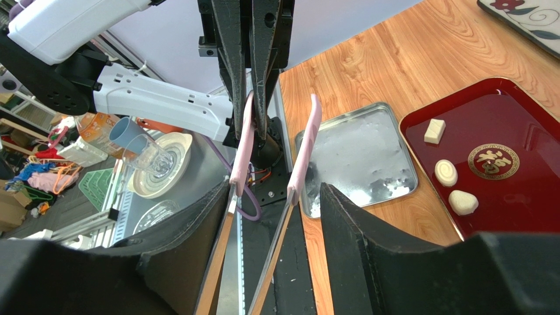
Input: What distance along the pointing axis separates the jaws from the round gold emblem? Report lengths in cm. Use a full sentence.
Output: Moving straight along its axis, the tool tip reaches the level of the round gold emblem after 15.7 cm.
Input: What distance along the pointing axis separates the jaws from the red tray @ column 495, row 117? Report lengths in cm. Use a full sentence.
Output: Moving straight along its axis, the tool tip reaches the level of the red tray after 22.0 cm.
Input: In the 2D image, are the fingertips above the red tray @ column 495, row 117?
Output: No.
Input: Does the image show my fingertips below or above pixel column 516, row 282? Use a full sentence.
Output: In the image, the fingertips are above pixel column 516, row 282.
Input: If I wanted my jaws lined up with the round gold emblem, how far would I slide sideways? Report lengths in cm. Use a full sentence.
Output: The left/right gap between the gripper fingers and the round gold emblem measures 29.4 cm to the right.
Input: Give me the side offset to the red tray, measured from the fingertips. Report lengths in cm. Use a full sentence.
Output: The lateral offset of the red tray from the gripper fingertips is 31.7 cm to the right.
